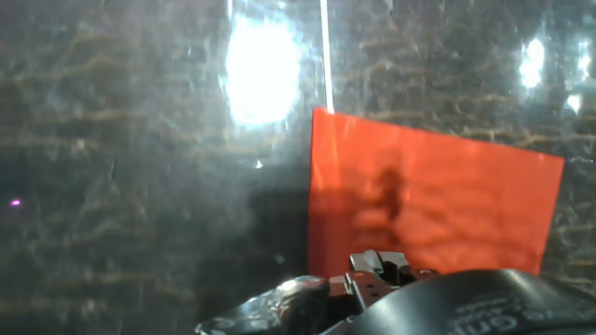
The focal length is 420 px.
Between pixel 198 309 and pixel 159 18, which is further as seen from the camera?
pixel 198 309

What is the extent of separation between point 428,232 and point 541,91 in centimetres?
17.7

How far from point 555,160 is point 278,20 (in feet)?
1.004

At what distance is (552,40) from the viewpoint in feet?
1.358

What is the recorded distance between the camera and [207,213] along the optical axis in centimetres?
39.9

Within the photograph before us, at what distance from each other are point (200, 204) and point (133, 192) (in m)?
0.062

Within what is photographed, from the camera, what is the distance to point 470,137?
0.416m

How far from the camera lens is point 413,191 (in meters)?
0.415

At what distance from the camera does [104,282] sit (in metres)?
0.397

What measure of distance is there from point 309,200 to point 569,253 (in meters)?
0.276

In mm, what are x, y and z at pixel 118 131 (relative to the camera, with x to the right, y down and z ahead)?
(-169, -35, 385)

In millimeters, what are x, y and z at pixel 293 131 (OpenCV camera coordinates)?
(-10, -37, 400)

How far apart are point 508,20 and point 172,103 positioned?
329 mm

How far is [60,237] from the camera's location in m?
0.389

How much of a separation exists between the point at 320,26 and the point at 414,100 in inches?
4.47

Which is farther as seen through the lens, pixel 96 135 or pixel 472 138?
pixel 472 138

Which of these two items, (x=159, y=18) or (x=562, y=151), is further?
(x=562, y=151)

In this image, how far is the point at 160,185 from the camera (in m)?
0.393

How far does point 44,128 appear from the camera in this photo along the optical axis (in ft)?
1.243

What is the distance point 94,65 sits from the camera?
378 mm

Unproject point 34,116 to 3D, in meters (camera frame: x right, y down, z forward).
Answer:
(-0.240, -0.048, 0.377)
